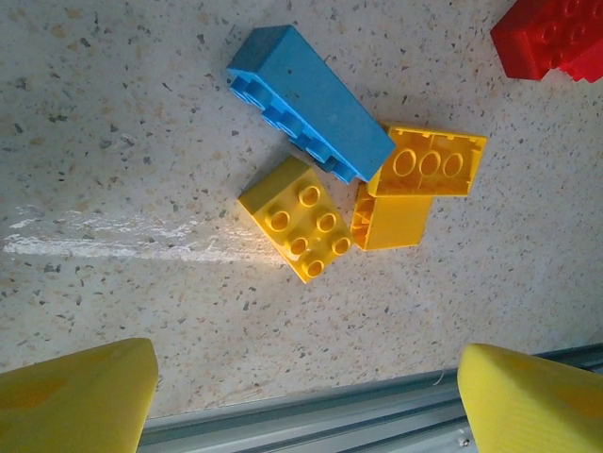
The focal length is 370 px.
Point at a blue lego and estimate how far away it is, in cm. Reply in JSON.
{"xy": [279, 75], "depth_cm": 11.5}
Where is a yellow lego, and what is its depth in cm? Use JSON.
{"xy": [289, 205], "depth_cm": 15.1}
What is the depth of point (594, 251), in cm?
34.8
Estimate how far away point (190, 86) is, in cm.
13.4
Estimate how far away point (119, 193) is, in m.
0.138
